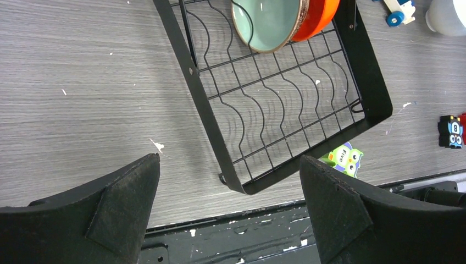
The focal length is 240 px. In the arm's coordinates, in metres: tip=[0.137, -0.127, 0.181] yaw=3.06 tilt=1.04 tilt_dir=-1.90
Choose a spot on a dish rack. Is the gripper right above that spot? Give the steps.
Dish rack: at (287, 102)
Spot straight below the gripper: (179, 162)
Error right in the image: about 0.164 m
Error up in the image: about 0.095 m
Image right, in the arm's axes = (cos(yaw), sin(yaw)) = (cos(3.06), sin(3.06)) = (-0.997, 0.082)
Image up, in the arm's axes = (-sin(yaw), cos(yaw)) = (-0.082, -0.997)
Move = error right * image right + error up * image up = 0.164 * (-0.997, 0.082) + 0.095 * (-0.082, -0.997) = (-0.171, -0.081) m
New position = tip + move = (0.137, -0.127) + (-0.171, -0.081) = (-0.034, -0.208) m
Distance to move = sqrt((-0.171)^2 + (-0.081)^2) = 0.189 m
Lined up (within 0.02 m)? 0.189 >= 0.02, so no
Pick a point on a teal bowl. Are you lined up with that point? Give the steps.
Teal bowl: at (272, 23)
Spot straight below the gripper: (179, 162)
Error right in the image: about 0.110 m
Error up in the image: about 0.188 m
Image right, in the arm's axes = (cos(yaw), sin(yaw)) = (cos(3.06), sin(3.06)) = (-0.997, 0.082)
Image up, in the arm's axes = (-sin(yaw), cos(yaw)) = (-0.082, -0.997)
Move = error right * image right + error up * image up = 0.110 * (-0.997, 0.082) + 0.188 * (-0.082, -0.997) = (-0.125, -0.178) m
New position = tip + move = (0.137, -0.127) + (-0.125, -0.178) = (0.012, -0.305) m
Distance to move = sqrt((-0.125)^2 + (-0.178)^2) = 0.218 m
Lined up (within 0.02 m)? 0.218 >= 0.02, so no
